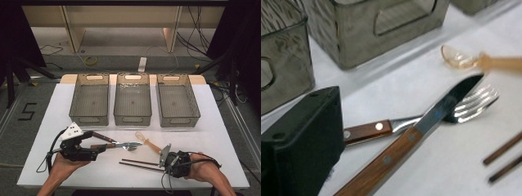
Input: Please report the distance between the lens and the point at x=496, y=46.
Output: 30.8 centimeters
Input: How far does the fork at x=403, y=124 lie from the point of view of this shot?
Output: 22.3 centimeters
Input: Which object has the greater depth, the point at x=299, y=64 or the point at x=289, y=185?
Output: the point at x=299, y=64
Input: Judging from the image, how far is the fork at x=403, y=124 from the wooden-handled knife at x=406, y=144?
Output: 2.1 centimeters
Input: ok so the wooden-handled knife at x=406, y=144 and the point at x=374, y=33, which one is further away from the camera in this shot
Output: the point at x=374, y=33
